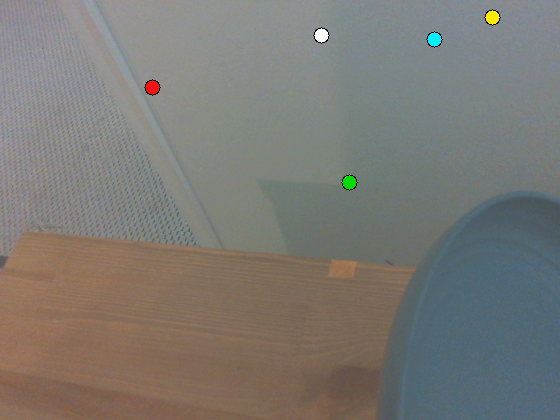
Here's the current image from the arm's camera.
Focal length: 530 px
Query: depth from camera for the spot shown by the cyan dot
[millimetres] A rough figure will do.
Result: 585
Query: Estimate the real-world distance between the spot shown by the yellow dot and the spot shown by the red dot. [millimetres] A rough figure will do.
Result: 454
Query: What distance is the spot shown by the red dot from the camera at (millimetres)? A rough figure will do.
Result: 762
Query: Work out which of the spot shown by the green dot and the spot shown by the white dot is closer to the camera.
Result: spot shown by the white dot
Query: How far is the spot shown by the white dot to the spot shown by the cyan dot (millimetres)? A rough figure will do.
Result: 126
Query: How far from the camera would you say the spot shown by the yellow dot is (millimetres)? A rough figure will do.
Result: 547
